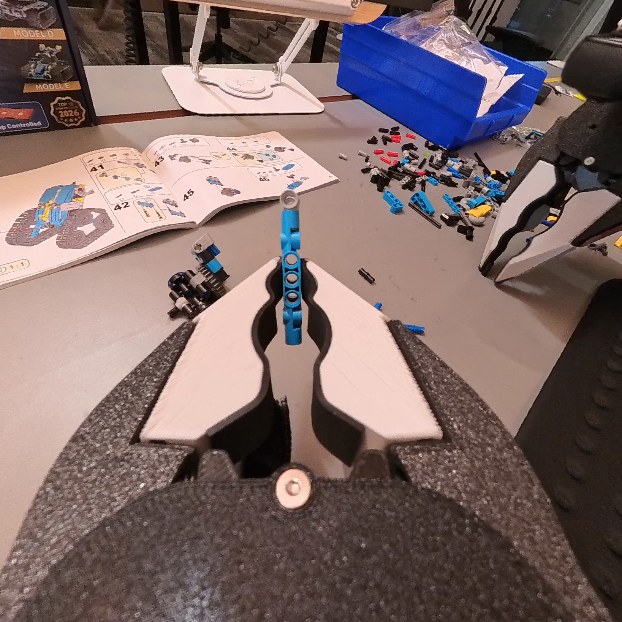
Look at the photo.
Judge whether the open instruction booklet at pixel column 91, row 201 lies more than 12 cm away from the camera. Yes or no?
yes
Camera-to-blue bin at pixel column 426, row 91 range?
44.5 cm
How far into the scene is the white stand at pixel column 248, row 95, counting from the camera?
43.6 cm
Which of the small black-and-blue assembly at pixel column 201, row 277 and pixel column 209, row 21 is at the greater distance from the camera?
pixel column 209, row 21
By how much does the camera's distance to pixel column 57, row 327 exceed its distance to the grey connector at pixel column 289, row 198?
6.8 cm
Judging by depth only, is pixel column 376, row 35 nearer to the viewer than pixel column 27, row 458? Yes or no?
no
Report the depth value at pixel column 118, row 241.
22.7 cm
